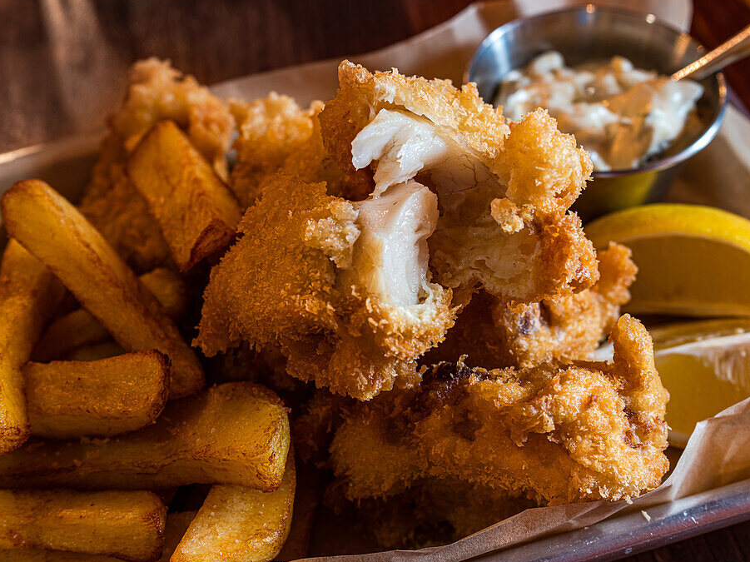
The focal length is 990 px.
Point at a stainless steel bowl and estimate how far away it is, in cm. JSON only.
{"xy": [603, 45], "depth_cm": 30.3}
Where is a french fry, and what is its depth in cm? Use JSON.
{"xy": [165, 449], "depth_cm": 19.8}
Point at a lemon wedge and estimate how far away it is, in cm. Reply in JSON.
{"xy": [702, 262], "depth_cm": 25.5}
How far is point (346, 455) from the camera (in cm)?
20.7
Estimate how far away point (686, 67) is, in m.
0.289
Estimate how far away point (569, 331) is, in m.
0.217
